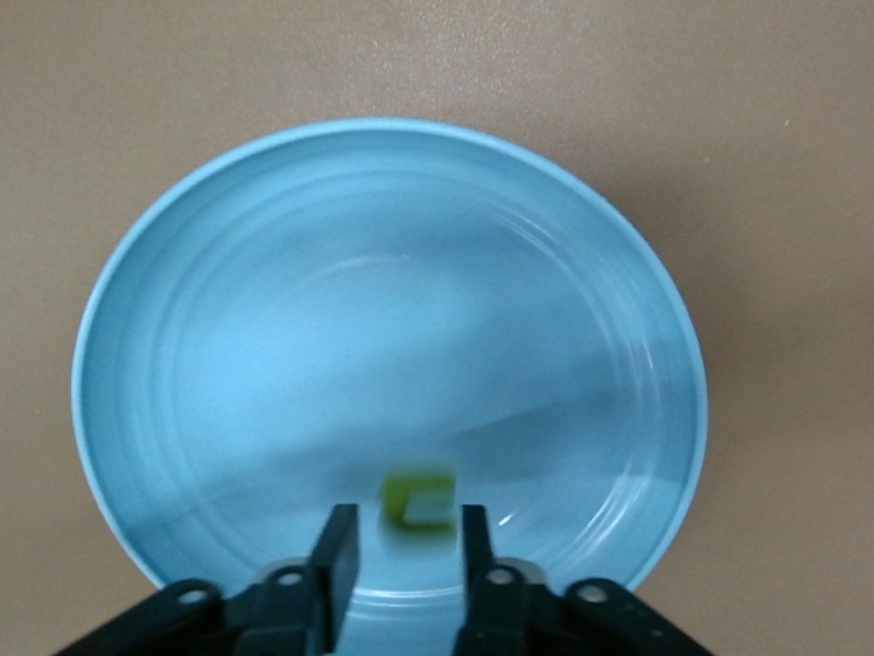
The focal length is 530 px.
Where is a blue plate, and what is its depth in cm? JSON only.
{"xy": [273, 301], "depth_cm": 17.0}
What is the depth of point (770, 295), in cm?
17.5
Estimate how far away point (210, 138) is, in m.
0.160
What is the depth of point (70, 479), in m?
0.197
